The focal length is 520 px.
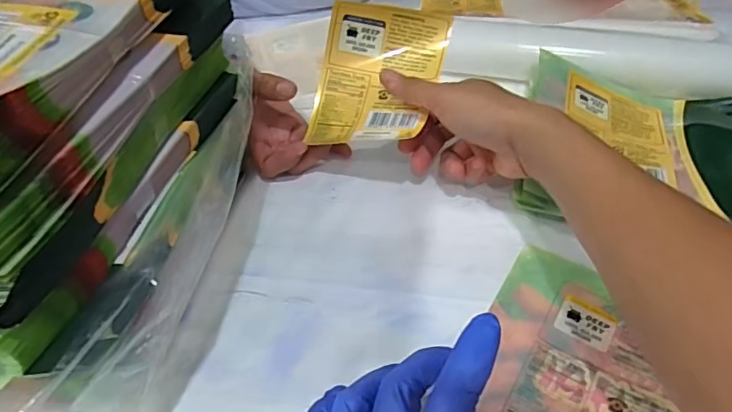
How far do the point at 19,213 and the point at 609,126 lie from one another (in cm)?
45.7

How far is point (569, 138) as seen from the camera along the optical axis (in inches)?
12.21

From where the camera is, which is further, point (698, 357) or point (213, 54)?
point (213, 54)

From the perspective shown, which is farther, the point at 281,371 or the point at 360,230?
the point at 360,230

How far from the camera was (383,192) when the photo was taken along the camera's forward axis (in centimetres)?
44.3

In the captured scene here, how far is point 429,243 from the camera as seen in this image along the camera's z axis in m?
0.396

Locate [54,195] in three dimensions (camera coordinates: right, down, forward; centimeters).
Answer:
(-13.5, -0.4, 22.9)

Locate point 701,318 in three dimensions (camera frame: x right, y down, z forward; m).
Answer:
(0.143, 0.048, 0.219)

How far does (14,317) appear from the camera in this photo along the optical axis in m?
0.219

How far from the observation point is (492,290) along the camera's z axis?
14.32 inches

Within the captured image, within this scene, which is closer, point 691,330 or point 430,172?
point 691,330

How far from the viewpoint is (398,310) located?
1.170ft

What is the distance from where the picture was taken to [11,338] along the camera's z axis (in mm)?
225

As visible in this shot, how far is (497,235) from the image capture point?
400mm

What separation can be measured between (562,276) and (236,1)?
0.509 metres

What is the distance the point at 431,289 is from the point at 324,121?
0.172m

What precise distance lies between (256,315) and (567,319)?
0.209 meters

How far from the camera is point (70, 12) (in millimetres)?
269

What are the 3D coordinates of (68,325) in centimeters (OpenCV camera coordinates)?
(-14.2, 5.7, 25.3)

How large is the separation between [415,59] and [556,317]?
237 millimetres

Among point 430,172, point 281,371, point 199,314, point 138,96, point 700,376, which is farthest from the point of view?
point 430,172

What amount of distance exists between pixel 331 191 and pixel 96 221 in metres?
0.212

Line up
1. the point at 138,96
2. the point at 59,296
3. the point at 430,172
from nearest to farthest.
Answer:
the point at 59,296 → the point at 138,96 → the point at 430,172
